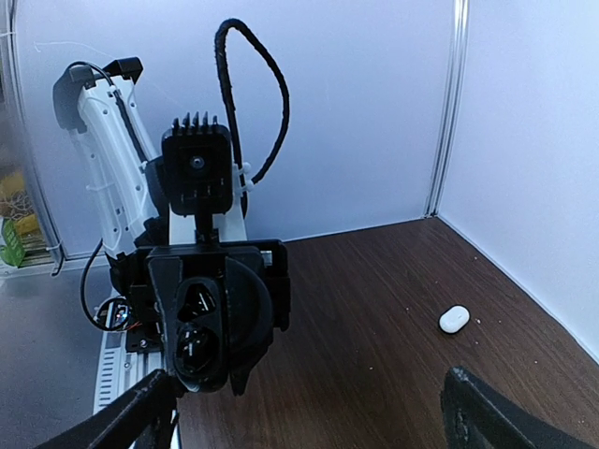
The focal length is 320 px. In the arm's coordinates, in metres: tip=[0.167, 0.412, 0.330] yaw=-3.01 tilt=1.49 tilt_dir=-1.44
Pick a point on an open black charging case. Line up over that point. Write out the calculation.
Open black charging case: at (220, 323)
Where the gripper would land: below the image
Error right in the image ~ -0.031 m
Error up in the image ~ 0.022 m
Image right, in the arm's axes = (cos(yaw), sin(yaw)) = (cos(-3.01), sin(-3.01)) = (-0.991, -0.131)
Image up, in the arm's axes = (-sin(yaw), cos(yaw)) = (0.131, -0.991)
Move = error right * image right + error up * image up = -0.031 * (-0.991, -0.131) + 0.022 * (0.131, -0.991) = (0.034, -0.018) m
New position = tip + move = (0.167, 0.412) + (0.034, -0.018) = (0.201, 0.394) m
Distance to move = sqrt(0.034**2 + (-0.018)**2) = 0.038 m
Lined up before moving (within 0.02 m)? 0.038 >= 0.02, so no
